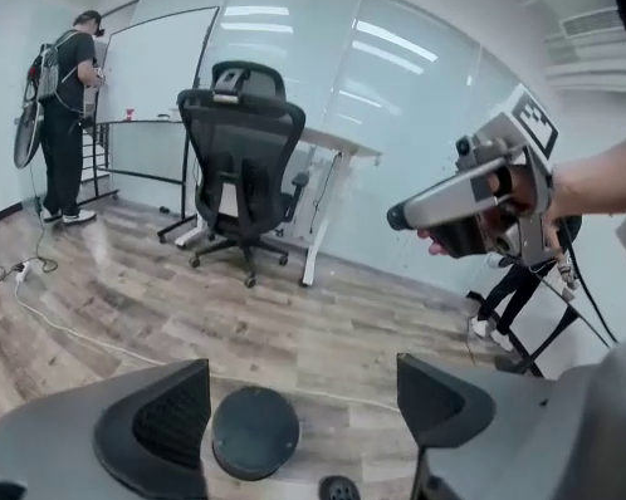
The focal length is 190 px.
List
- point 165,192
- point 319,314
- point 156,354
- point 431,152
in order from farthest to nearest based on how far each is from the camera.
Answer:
point 165,192 → point 431,152 → point 319,314 → point 156,354

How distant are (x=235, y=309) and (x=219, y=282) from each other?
0.246 meters

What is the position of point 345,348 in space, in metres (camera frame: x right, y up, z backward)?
(0.161, -0.483, -0.855)

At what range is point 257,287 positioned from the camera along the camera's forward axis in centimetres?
109.4

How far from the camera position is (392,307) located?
127.3 cm

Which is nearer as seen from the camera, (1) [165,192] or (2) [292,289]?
(2) [292,289]

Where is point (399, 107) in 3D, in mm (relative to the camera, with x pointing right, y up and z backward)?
(669, 1115, -1238)

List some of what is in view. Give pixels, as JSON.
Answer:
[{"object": "white cable", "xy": [79, 336]}]

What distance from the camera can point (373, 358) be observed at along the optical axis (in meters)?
0.837

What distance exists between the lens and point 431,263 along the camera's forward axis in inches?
68.95

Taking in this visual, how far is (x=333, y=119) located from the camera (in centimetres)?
133.4

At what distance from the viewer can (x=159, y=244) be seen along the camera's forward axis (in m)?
1.177

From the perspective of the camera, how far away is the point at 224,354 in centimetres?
65.5

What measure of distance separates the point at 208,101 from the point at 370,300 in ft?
4.555

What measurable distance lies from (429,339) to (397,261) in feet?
2.840

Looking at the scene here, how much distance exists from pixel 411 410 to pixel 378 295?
140.5 cm

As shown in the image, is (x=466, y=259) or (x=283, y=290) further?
(x=466, y=259)

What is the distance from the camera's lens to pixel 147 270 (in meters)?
0.916
